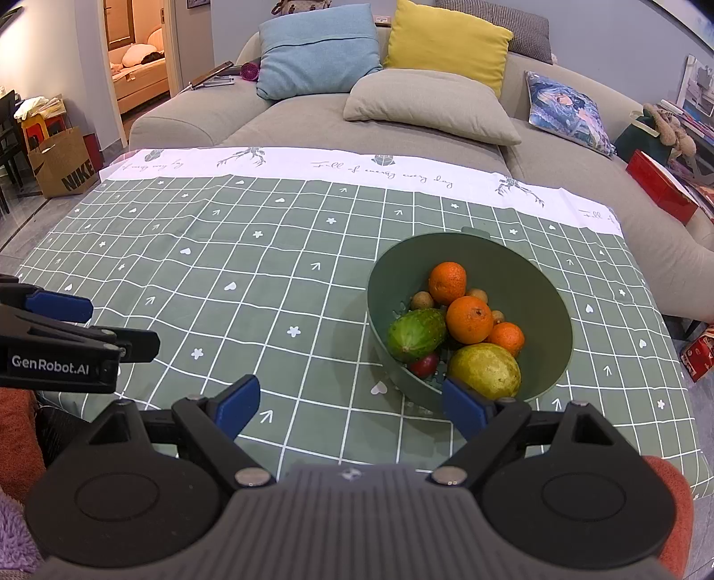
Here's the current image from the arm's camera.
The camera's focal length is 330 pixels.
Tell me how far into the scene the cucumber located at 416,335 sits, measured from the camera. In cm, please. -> 22.1
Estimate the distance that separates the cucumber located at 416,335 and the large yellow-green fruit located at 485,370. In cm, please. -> 8.2
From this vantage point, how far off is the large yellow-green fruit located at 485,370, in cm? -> 25.5
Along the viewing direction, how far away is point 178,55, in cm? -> 199.0
